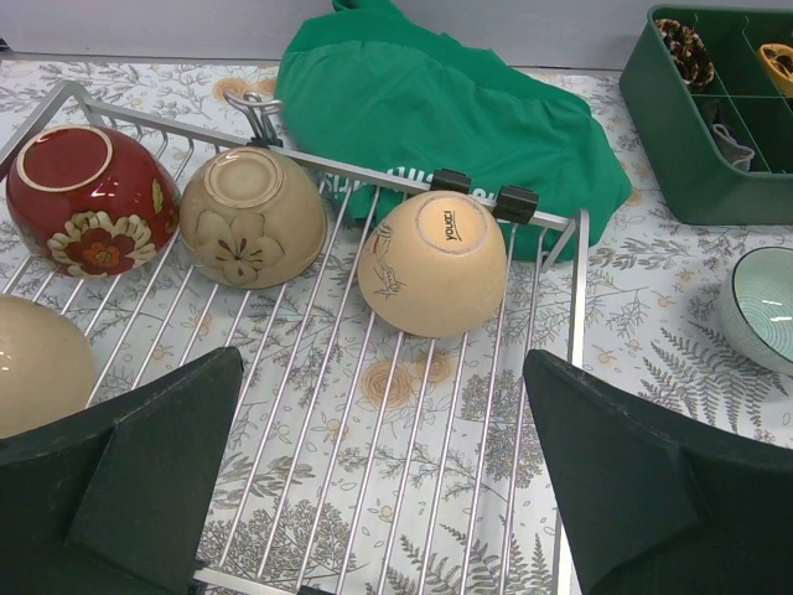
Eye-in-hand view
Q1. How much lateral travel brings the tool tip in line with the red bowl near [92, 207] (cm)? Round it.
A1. That's 19 centimetres to the left.

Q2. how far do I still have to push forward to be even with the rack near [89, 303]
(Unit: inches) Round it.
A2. Around 6 inches forward.

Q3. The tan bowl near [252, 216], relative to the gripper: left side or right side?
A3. It's left for the tan bowl near [252, 216].

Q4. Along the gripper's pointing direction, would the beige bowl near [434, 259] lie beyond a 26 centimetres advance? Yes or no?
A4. no

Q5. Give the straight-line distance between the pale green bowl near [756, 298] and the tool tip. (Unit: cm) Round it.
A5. The gap is 43 centimetres.

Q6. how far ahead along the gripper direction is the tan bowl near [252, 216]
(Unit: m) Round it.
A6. Something like 0.17 metres.

